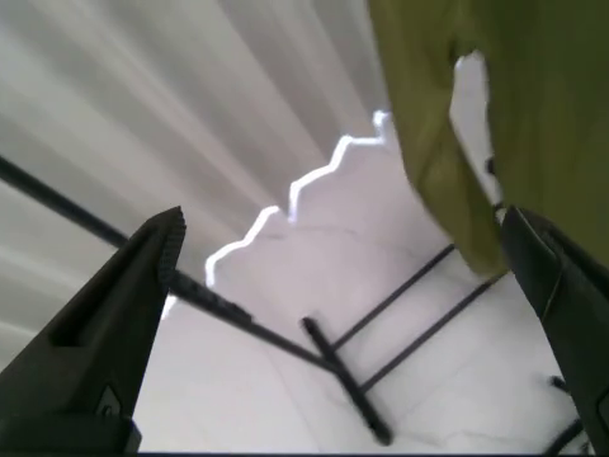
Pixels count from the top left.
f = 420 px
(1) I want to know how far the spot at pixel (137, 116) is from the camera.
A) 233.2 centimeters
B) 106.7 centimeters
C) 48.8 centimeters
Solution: B)
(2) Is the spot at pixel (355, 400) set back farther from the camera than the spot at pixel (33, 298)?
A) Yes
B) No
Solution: B)
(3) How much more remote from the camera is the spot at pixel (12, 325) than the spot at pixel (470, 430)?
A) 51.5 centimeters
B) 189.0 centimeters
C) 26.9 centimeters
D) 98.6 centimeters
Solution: C)
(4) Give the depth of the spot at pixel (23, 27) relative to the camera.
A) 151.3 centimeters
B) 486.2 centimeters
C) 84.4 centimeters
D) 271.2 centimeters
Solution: C)
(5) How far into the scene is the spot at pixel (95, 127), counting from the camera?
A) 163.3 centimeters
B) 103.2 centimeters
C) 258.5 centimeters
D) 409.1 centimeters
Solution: B)
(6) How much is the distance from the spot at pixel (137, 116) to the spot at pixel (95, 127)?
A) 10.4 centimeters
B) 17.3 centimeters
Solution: A)
